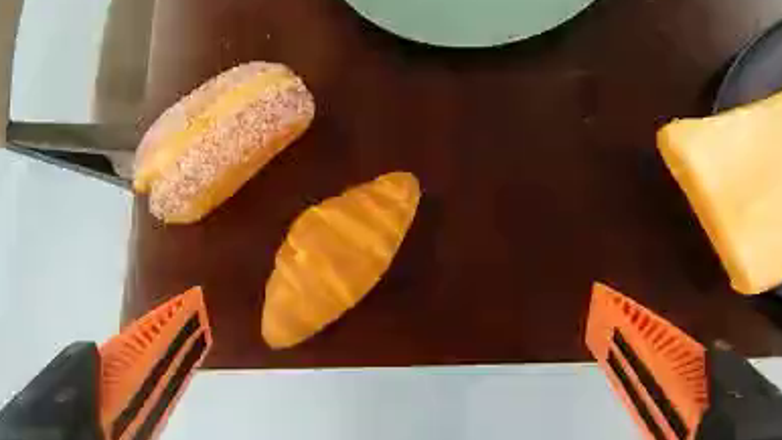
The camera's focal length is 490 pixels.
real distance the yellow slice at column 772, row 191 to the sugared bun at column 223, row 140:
340 mm.
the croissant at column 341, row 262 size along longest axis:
136 mm.
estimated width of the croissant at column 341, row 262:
66 mm.
